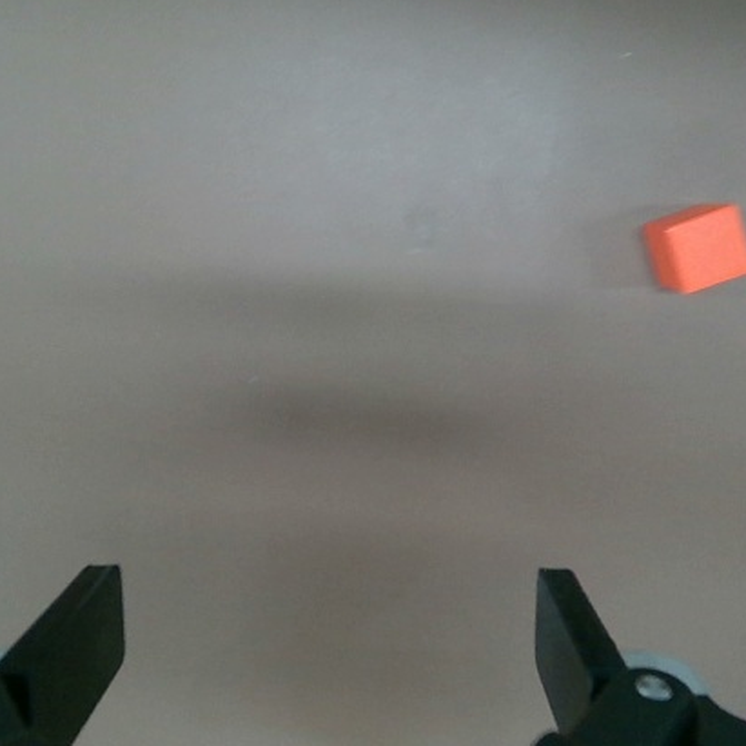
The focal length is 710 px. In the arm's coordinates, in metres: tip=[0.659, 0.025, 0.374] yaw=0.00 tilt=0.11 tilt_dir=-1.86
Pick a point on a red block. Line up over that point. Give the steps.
Red block: at (699, 245)
Spot straight below the gripper: (378, 301)
Gap right in the picture ≈ 0.222 m
Gap up in the picture ≈ 0.044 m
Picture right, in the arm's axes = (cos(yaw), sin(yaw)) = (cos(0.00), sin(0.00)) = (1.000, 0.000)
Picture up, in the arm's axes = (-sin(yaw), cos(yaw)) = (0.000, 1.000)
Move = gap right · picture right + gap up · picture up = 0.222 · (1.000, 0.000) + 0.044 · (0.000, 1.000) = (0.222, 0.044) m
Goal = tip + move = (0.659, 0.025) + (0.222, 0.044) = (0.881, 0.069) m
Distance to move = √(0.222² + 0.044²) = 0.226 m
Lined up already (within 0.02 m)? 0.226 ≥ 0.02, so no
